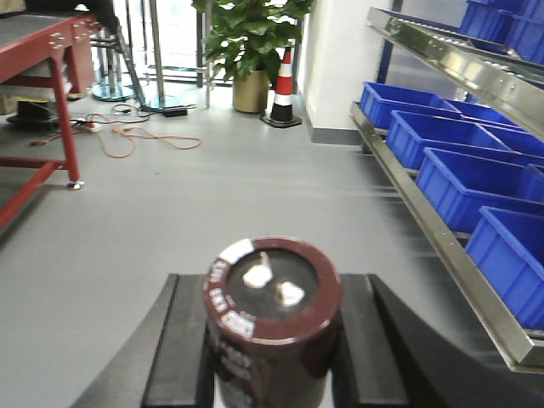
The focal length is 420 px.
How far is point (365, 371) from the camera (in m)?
0.091
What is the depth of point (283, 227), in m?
2.011
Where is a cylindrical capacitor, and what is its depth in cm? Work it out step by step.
Location: (273, 289)
Edges: (208, 322), (337, 322)
Span in the image = 337 - 208 = 129 px
Actual span ~ 2.9 cm
Distance = focal length * actual span / span in the image = 420 * 2.9 / 129 = 9.4 cm
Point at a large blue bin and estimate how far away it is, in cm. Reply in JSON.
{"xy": [446, 190], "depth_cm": 146.0}
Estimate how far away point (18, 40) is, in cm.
146.5
